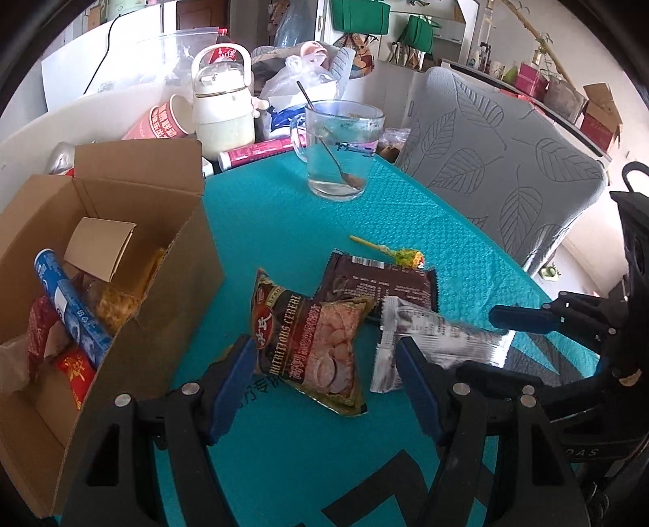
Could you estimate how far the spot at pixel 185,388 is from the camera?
7.1cm.

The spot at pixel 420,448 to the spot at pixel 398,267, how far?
14.4cm.

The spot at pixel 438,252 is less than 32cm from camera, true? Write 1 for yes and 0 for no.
1

